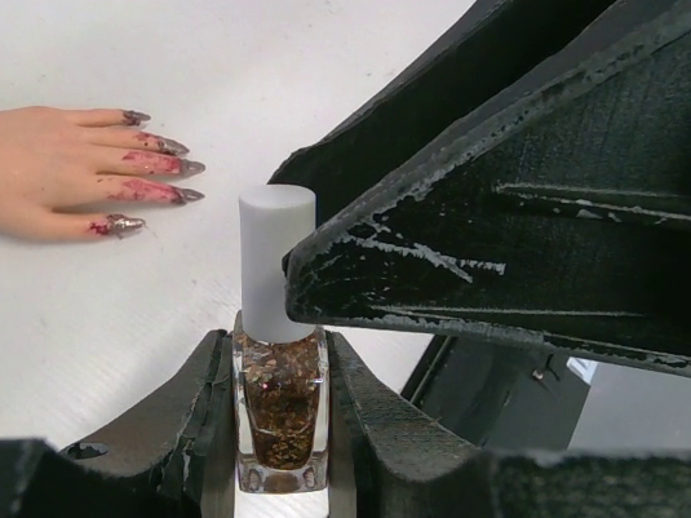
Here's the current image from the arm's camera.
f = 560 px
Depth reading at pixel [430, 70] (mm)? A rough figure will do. 121 millimetres
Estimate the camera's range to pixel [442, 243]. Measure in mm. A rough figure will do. 92 millimetres
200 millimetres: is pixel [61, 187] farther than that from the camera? yes
